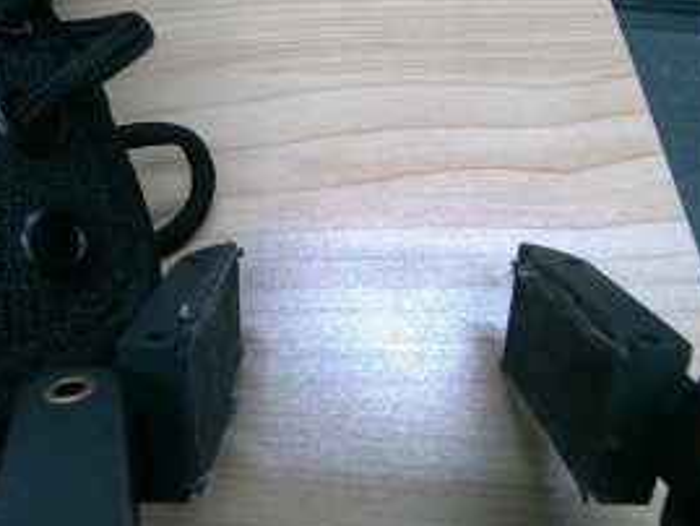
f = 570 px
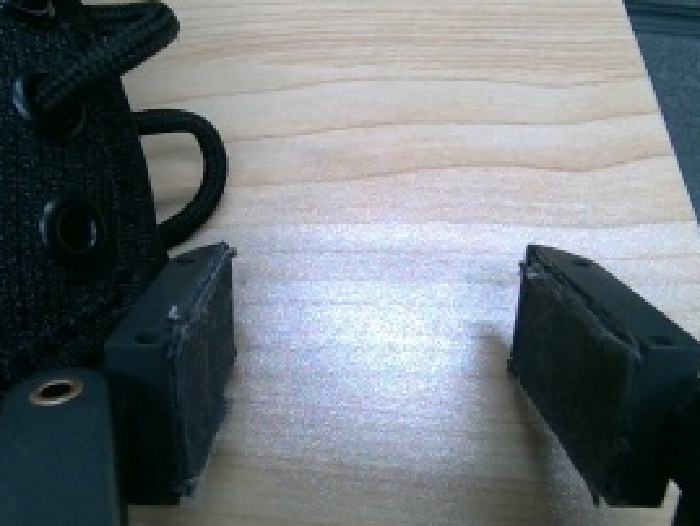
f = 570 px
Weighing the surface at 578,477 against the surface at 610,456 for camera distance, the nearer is the surface at 610,456.
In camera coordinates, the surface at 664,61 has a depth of 1.239 m.
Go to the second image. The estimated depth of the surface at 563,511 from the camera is 0.111 m.
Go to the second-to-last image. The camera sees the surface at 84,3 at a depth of 0.169 m.
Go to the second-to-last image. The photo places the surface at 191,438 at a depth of 0.071 m.
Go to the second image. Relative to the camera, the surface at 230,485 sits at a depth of 0.110 m.
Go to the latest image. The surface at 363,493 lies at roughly 0.110 m from the camera.
